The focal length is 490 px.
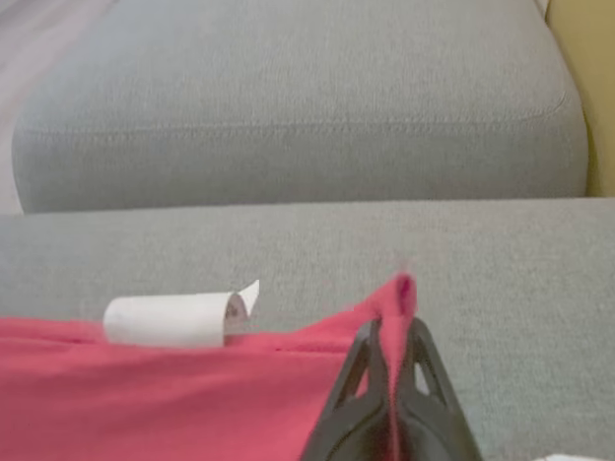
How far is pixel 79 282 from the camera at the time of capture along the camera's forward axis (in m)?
0.26

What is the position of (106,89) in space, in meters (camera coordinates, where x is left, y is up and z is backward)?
(0.180, 0.127, -0.495)

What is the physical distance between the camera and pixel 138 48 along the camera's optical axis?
530 millimetres

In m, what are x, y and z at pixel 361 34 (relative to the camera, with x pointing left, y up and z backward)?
(-0.055, 0.191, -0.501)

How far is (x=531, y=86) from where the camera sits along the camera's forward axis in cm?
43.2

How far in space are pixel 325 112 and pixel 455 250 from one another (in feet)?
0.75

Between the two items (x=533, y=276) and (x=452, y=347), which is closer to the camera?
(x=452, y=347)

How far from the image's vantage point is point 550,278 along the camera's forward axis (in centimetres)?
22.0

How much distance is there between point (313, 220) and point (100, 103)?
0.29 metres

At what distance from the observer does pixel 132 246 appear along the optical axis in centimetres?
28.4

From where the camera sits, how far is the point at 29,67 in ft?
5.03

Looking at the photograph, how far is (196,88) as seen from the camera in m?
0.47

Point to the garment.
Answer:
(1, 443)

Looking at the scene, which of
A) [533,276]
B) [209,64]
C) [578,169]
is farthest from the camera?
[209,64]

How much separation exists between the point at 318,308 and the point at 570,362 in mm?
110

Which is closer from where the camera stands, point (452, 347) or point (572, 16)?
point (452, 347)

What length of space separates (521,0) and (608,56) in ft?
0.62

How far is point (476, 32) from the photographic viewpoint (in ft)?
1.64

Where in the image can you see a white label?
(173, 318)
